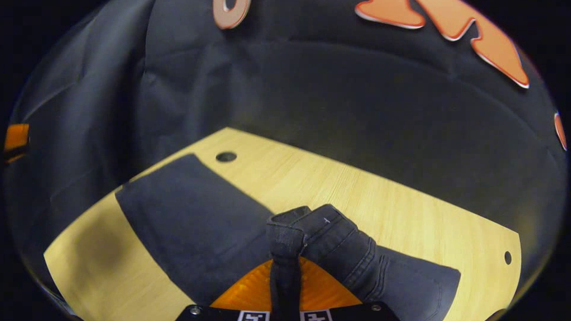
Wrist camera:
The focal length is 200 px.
How far into the scene is the dark jeans at pixel (184, 221), counting from the camera?
(A) 0.454 meters
(B) 0.261 meters
B
So is the spot at pixel (424, 192) further from the camera than 0.82 meters, would you say?
(A) No
(B) Yes
A
Tell me the distance between the camera and the spot at pixel (272, 34).
(A) 0.101 meters
(B) 0.055 meters
(C) 0.347 meters
(D) 0.187 meters
C
Is the wooden bench at pixel (411, 214) nearer to the camera than the spot at pixel (414, 77), or the other way round?
(A) the spot at pixel (414, 77)
(B) the wooden bench at pixel (411, 214)
A
